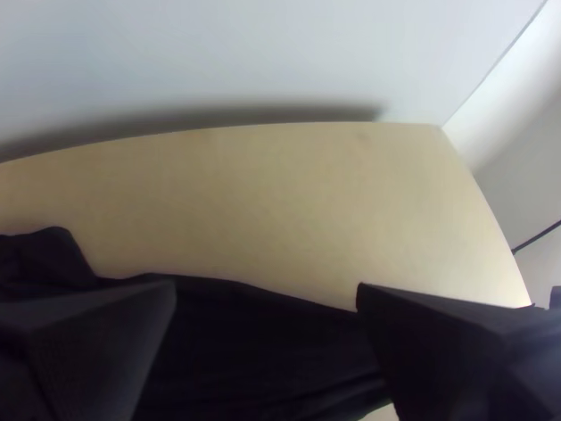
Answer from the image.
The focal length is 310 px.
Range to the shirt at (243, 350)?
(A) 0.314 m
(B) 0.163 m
A

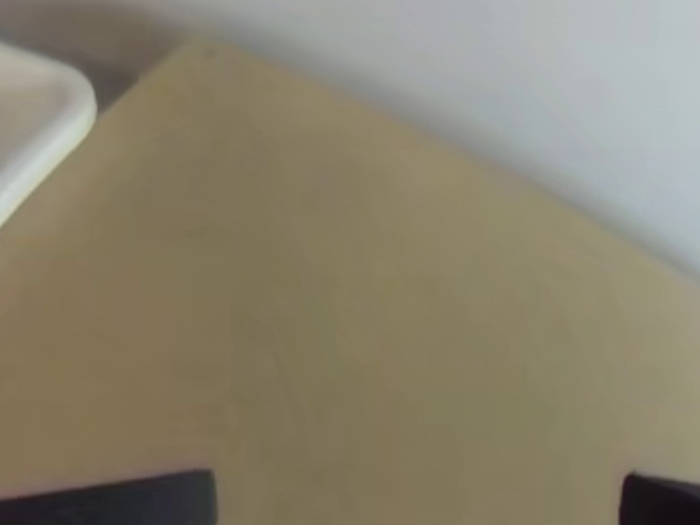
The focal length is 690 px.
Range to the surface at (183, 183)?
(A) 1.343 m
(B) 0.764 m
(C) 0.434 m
C

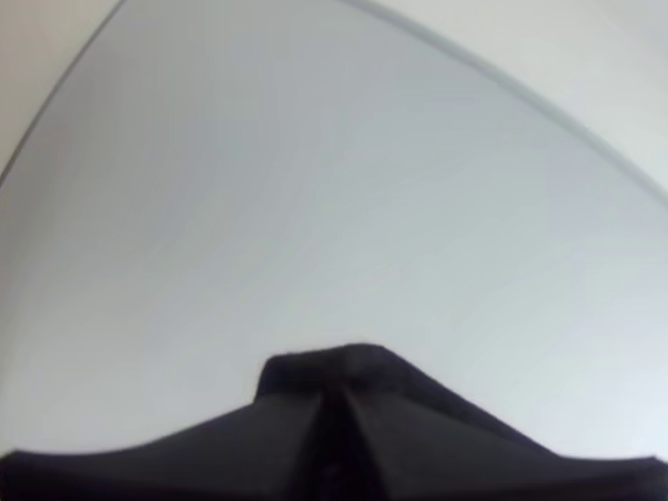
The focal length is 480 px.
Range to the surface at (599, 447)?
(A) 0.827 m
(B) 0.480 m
A

